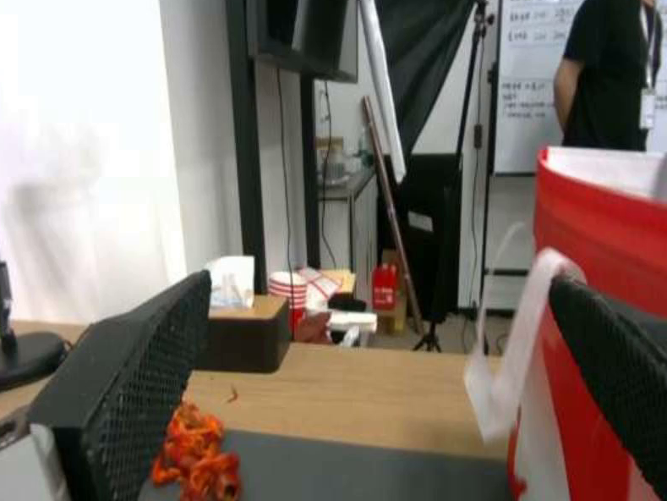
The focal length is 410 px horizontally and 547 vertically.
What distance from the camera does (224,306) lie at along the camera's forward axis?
744 mm

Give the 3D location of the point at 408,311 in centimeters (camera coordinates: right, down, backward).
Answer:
(50.5, 31.1, -273.6)

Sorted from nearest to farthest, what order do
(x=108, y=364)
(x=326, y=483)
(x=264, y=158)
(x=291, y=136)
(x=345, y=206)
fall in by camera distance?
(x=108, y=364)
(x=326, y=483)
(x=264, y=158)
(x=291, y=136)
(x=345, y=206)

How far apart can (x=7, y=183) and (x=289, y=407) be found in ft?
2.441

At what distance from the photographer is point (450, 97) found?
259.2 centimetres

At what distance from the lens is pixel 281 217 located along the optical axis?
118.3 centimetres

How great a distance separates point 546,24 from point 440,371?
1.996 m

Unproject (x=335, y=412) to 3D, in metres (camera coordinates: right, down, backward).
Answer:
(0.003, 0.181, -0.606)

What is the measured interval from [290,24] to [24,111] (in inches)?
21.78

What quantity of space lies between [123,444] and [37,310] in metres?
1.073

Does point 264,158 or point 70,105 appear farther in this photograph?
point 264,158

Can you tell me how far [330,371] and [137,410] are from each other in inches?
25.06

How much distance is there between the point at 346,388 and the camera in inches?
25.87

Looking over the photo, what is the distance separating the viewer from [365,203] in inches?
88.74

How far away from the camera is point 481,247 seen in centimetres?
251.0

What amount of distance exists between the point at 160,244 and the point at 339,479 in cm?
49.1

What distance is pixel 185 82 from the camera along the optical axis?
809mm

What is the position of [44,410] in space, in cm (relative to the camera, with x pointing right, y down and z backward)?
(-5.1, 2.1, -7.3)

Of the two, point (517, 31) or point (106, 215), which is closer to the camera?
point (106, 215)

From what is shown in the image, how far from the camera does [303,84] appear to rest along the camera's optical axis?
4.408 ft

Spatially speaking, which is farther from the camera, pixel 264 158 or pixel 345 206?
pixel 345 206

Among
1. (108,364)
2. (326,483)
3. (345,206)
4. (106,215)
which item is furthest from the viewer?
(345,206)

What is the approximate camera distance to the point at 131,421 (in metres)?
0.081
